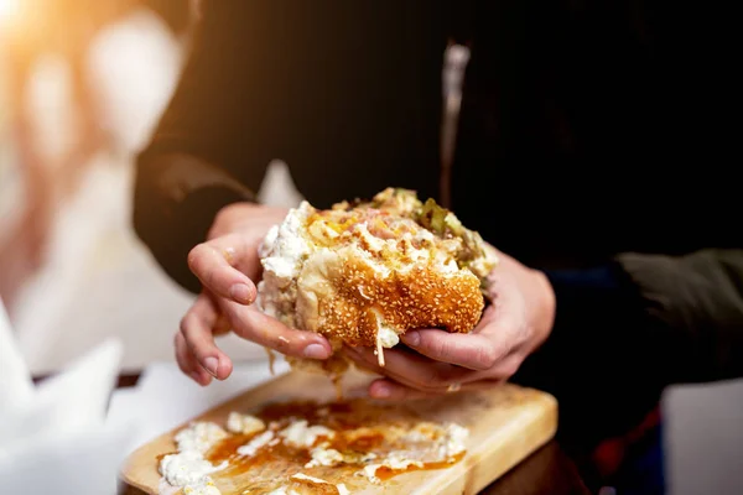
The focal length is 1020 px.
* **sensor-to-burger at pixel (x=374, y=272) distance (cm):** 52.5
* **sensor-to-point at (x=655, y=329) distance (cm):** 65.8
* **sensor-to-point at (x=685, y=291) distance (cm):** 66.2
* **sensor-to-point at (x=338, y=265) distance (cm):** 52.8
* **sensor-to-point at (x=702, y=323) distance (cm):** 66.2
